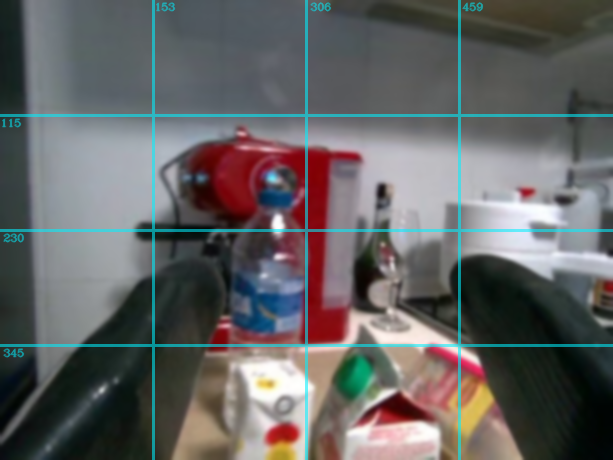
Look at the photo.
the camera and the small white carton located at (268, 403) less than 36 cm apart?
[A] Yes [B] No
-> [A] Yes
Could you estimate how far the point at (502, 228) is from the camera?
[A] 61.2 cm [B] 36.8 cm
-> [A] 61.2 cm
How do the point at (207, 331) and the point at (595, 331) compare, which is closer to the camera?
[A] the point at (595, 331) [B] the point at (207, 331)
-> [A] the point at (595, 331)
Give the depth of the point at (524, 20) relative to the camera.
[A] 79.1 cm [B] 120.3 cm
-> [A] 79.1 cm
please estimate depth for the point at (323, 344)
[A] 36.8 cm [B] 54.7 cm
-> [B] 54.7 cm
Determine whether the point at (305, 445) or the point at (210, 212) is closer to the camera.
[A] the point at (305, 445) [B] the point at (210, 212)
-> [A] the point at (305, 445)
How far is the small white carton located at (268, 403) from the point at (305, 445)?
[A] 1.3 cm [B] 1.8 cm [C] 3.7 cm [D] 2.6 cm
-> [C] 3.7 cm
